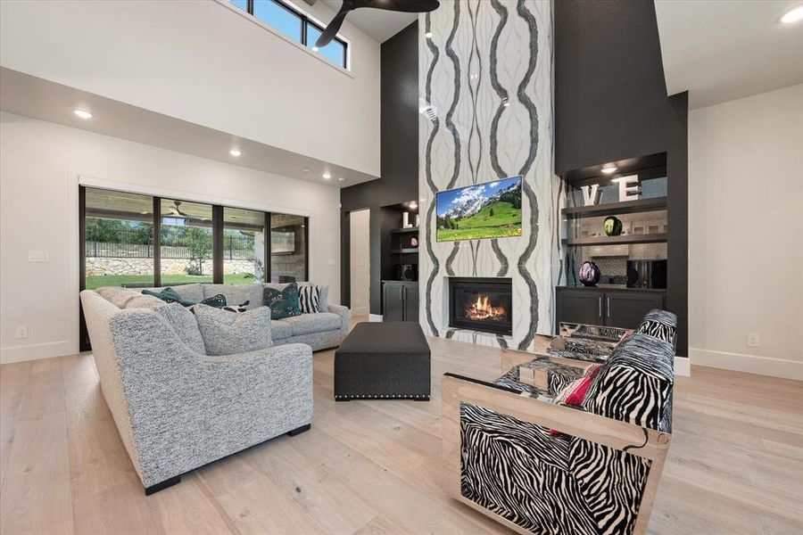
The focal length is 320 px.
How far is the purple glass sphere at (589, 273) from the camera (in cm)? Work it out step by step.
Endpoints: (589, 261), (589, 286)
True size ≈ 30.9 cm
Apparent size = 286 − 261 = 25 px
Depth = focal length × true size ÷ apparent size = 320 × 30.9 ÷ 25 = 395.5 cm
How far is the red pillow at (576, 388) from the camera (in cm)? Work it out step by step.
Endpoints: (596, 364), (572, 406)
True size ≈ 18.9 cm
Apparent size = √((596 − 572)² + (406 − 364)²) = 48 px
Depth = focal length × true size ÷ apparent size = 320 × 18.9 ÷ 48 = 126.0 cm
